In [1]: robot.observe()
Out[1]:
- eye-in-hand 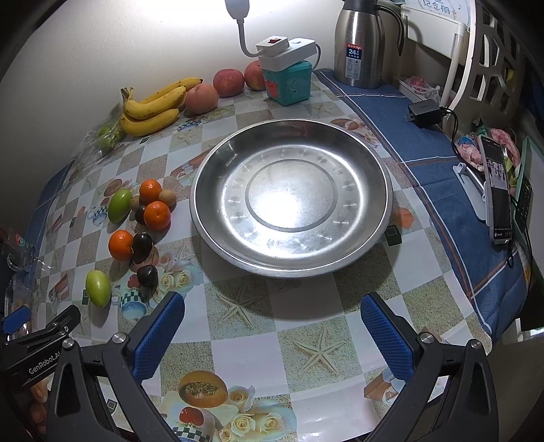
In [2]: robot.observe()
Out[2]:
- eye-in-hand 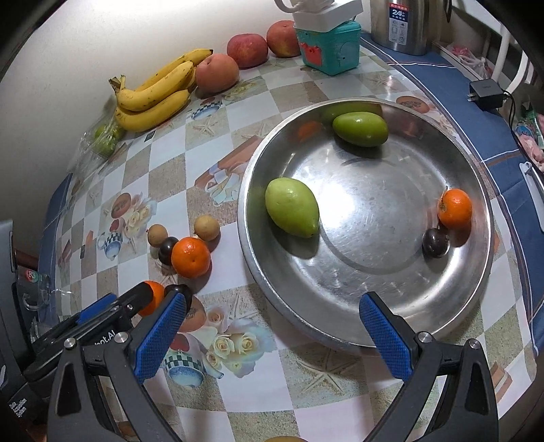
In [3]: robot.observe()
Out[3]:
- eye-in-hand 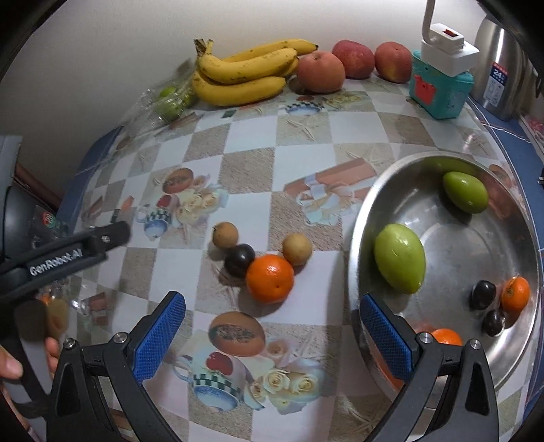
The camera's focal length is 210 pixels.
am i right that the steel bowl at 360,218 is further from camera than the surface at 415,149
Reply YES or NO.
NO.
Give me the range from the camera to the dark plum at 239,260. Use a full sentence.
The distance between the camera and the dark plum at 239,260 comes out to 162 mm.
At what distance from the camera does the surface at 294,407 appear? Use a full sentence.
Along the camera's viewing axis, the surface at 294,407 is 125 mm out.
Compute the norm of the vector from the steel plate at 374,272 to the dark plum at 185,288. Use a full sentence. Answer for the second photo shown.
A string stretched from the steel plate at 374,272 to the dark plum at 185,288 would measure 167 mm.
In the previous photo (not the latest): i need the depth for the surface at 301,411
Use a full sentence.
The picture puts the surface at 301,411 at a depth of 130 mm.
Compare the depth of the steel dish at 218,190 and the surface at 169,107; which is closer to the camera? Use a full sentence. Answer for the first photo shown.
In the comparison between the steel dish at 218,190 and the surface at 169,107, the closer to the camera is the steel dish at 218,190.
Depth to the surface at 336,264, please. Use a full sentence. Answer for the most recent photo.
From where the picture was taken, the surface at 336,264 is about 164 mm away.
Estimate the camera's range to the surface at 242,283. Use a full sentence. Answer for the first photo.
Judging by eye, the surface at 242,283 is 206 mm from the camera.
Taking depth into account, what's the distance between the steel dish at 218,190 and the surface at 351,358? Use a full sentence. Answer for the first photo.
The estimated distance from the surface at 351,358 to the steel dish at 218,190 is 241 mm.
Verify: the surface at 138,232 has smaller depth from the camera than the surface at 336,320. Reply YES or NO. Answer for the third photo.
NO.
